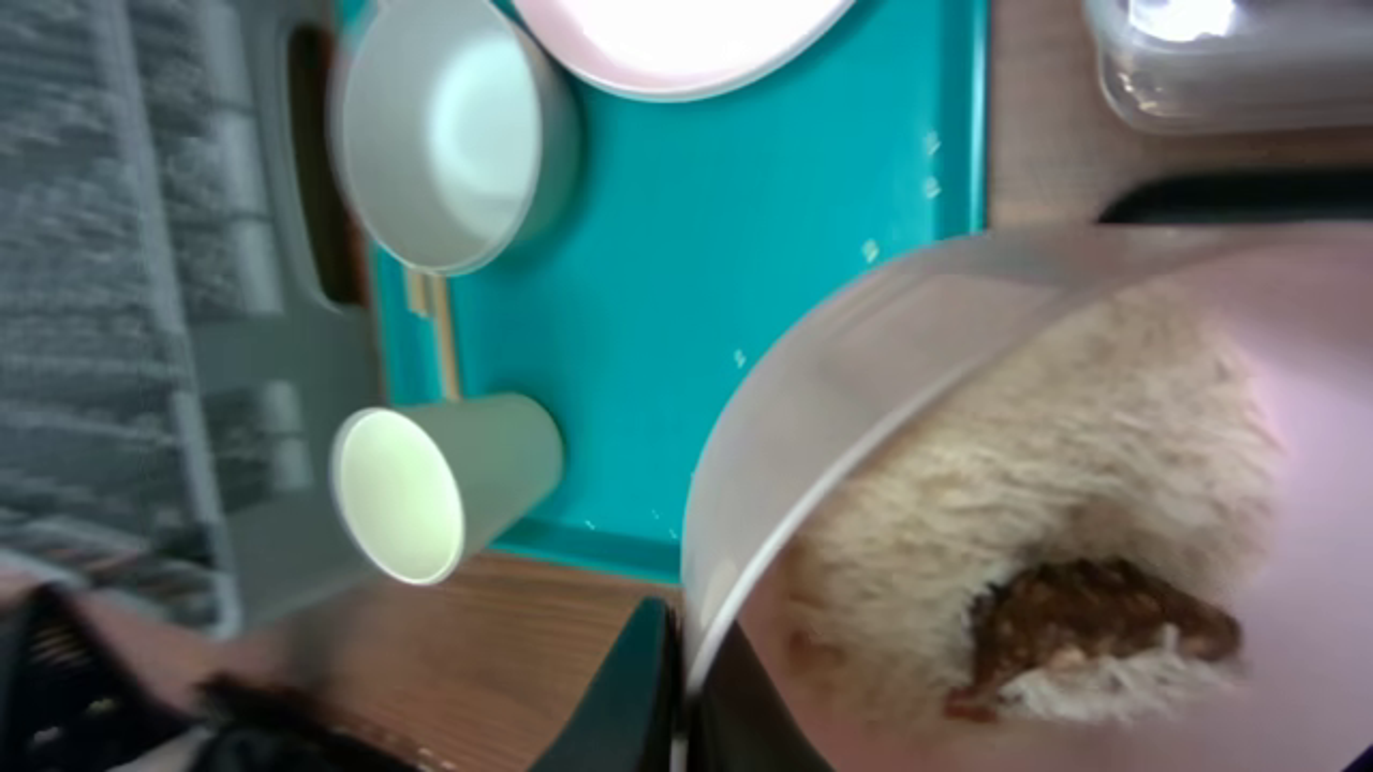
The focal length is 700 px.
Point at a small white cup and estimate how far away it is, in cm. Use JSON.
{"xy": [445, 468], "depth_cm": 28.0}
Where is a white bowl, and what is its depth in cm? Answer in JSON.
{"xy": [455, 114], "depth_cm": 34.3}
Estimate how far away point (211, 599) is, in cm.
39.6
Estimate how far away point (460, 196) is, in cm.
35.1
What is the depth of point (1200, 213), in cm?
21.9
